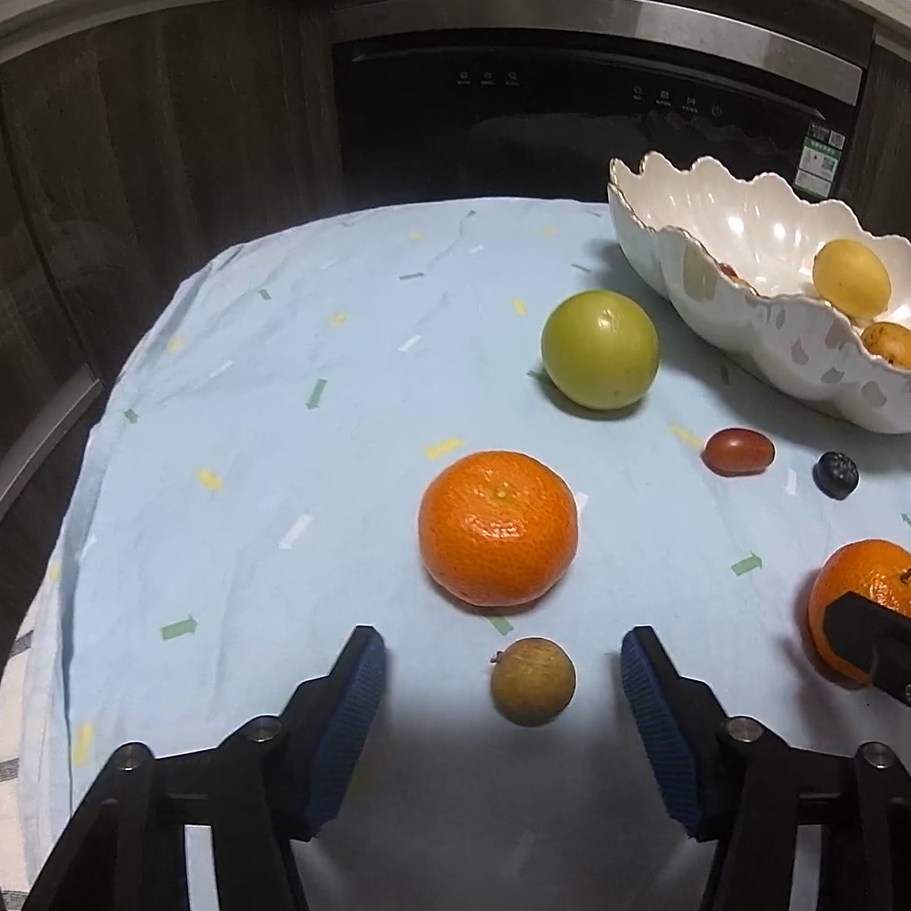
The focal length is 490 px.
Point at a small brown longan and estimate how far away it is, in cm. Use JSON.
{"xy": [533, 682], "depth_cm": 11.4}
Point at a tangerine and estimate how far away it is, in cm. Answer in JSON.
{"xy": [499, 529], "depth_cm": 12.4}
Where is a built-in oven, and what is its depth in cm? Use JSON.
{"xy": [588, 107], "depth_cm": 37.9}
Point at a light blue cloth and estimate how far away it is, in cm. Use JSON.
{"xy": [319, 416], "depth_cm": 18.8}
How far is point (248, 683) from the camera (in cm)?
12.3
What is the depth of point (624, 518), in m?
0.166
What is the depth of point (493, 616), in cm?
14.2
